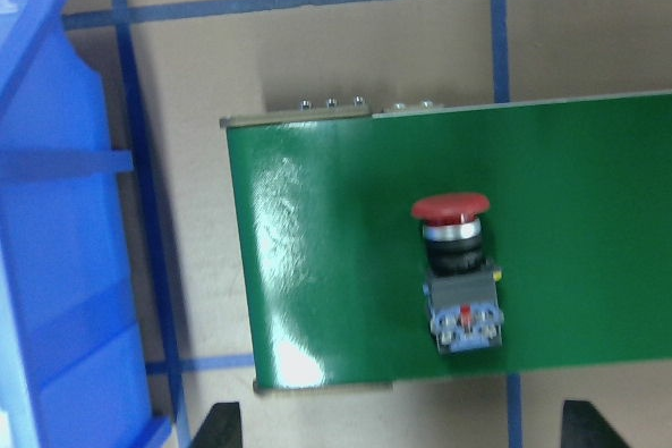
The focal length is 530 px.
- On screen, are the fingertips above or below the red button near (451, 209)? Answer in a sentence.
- The fingertips appear below the red button near (451, 209) in the photo.
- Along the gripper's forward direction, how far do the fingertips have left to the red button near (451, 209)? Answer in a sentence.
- To be level with the red button near (451, 209), the gripper must still advance 11.6 centimeters.
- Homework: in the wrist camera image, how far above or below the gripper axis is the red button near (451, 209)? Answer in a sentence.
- The TCP, moving up or down in the tool frame to center on the red button near (451, 209), needs to go 5.2 centimeters up.
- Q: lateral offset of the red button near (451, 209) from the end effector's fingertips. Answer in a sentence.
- The side offset from the fingertips to the red button near (451, 209) works out to 3.1 centimeters to the right.
